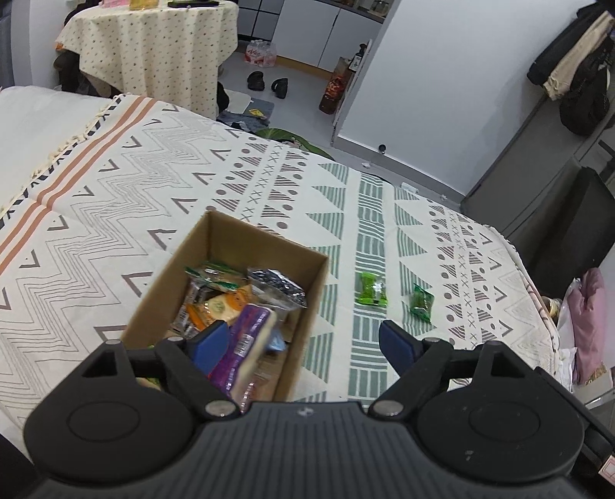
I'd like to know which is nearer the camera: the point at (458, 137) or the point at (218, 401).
The point at (218, 401).
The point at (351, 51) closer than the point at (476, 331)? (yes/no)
No.
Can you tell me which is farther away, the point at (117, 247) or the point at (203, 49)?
The point at (203, 49).
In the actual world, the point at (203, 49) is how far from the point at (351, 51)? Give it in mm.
1908 mm.
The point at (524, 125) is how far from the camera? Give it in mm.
1097 mm.
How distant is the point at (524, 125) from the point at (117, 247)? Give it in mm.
1802 mm.
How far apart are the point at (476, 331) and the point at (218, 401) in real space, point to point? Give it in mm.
515 mm.
